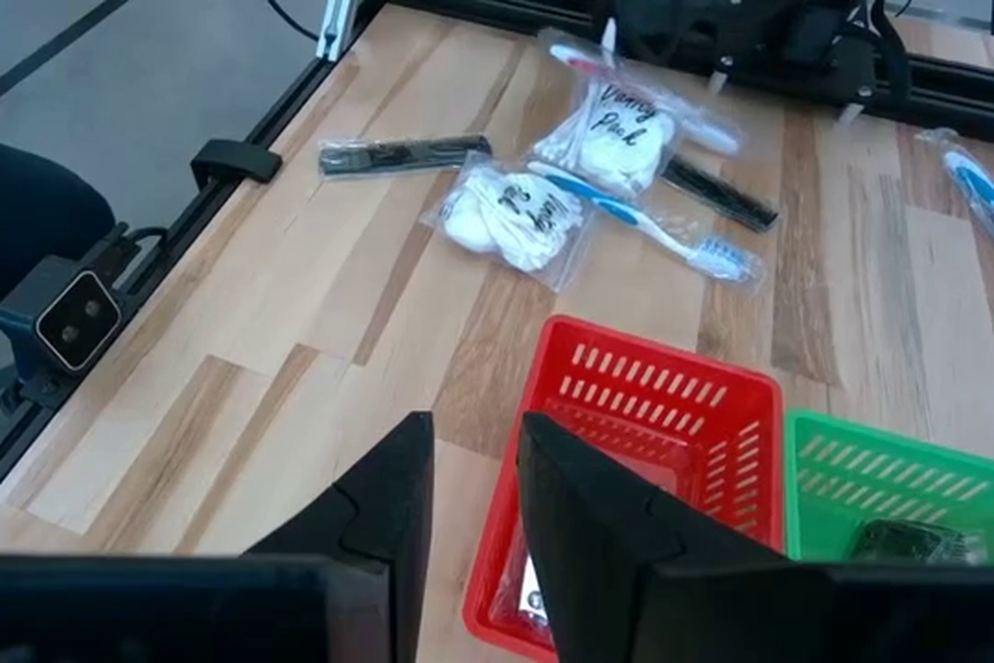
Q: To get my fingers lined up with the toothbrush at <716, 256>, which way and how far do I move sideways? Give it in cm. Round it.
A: right by 19
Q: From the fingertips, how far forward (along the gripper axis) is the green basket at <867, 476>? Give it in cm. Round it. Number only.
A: 14
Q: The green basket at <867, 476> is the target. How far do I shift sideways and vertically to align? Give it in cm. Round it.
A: right by 20, then down by 10
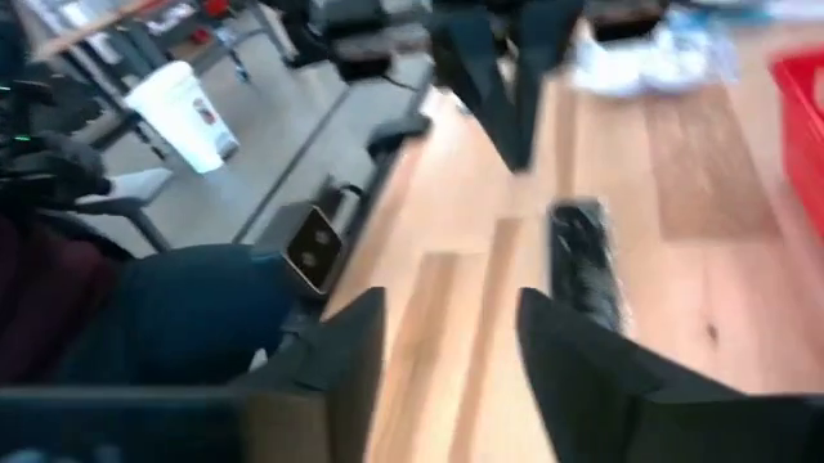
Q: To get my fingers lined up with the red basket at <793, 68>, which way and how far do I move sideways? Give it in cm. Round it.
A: right by 16
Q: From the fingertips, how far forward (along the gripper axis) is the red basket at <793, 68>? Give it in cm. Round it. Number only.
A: 10
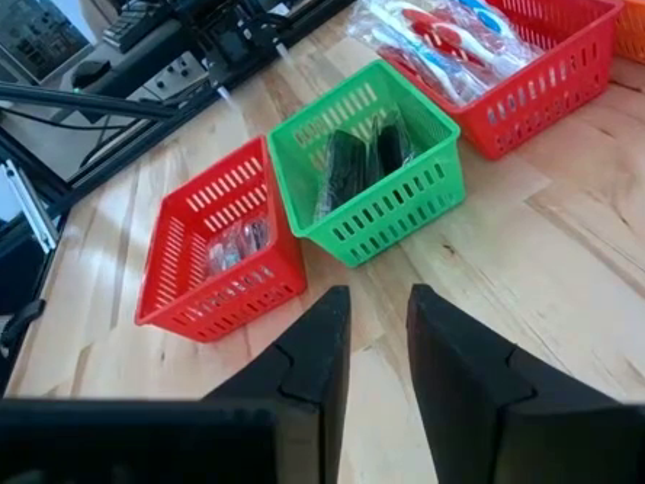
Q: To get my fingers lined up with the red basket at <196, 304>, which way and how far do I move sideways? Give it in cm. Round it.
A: left by 10
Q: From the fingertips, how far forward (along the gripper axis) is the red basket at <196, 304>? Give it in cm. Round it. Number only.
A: 17
